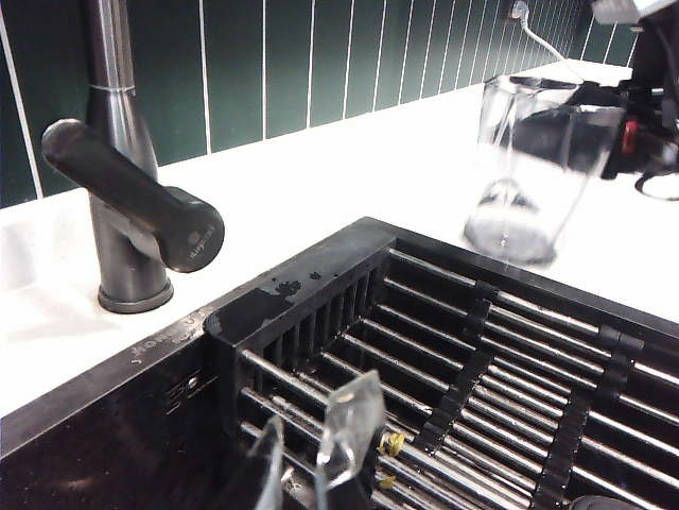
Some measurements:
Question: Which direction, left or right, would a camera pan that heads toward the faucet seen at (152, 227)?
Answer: left

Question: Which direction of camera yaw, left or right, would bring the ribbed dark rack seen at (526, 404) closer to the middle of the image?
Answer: right

